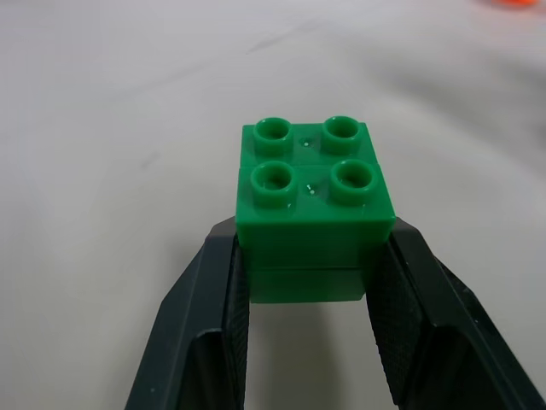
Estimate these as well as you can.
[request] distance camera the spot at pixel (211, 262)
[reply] Maybe 7.0 cm.
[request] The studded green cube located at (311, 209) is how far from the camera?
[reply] Around 7.1 cm.
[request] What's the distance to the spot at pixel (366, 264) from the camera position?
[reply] Somewhere near 8.0 cm.
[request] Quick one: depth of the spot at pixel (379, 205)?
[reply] About 7.1 cm.
